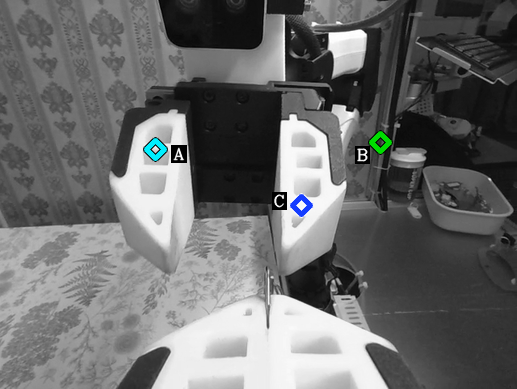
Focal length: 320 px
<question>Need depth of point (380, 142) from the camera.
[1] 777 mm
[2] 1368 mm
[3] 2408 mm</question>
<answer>1</answer>
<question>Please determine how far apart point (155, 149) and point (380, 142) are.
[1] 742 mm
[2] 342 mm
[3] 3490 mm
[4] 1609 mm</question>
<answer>1</answer>
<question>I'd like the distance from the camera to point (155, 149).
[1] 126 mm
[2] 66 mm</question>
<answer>1</answer>
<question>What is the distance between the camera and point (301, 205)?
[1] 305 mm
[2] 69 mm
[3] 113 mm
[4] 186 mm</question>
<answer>3</answer>
